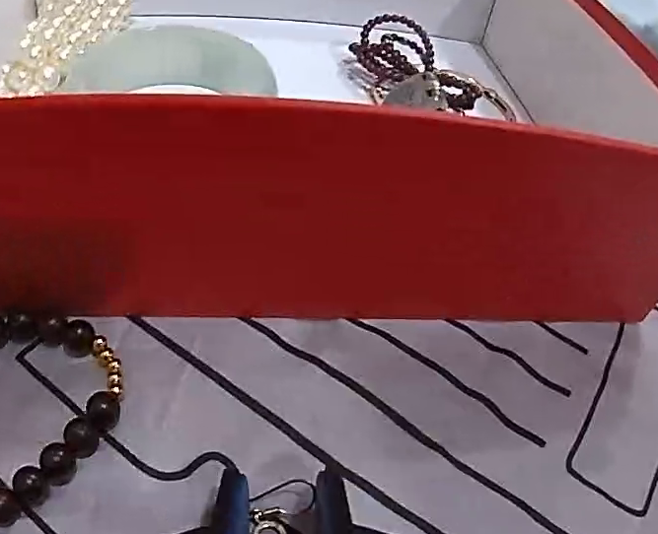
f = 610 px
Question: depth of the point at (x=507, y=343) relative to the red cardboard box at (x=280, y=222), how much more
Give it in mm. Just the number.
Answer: 35

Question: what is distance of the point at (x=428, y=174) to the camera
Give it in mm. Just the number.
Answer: 123

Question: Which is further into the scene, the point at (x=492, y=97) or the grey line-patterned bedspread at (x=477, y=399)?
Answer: point at (x=492, y=97)

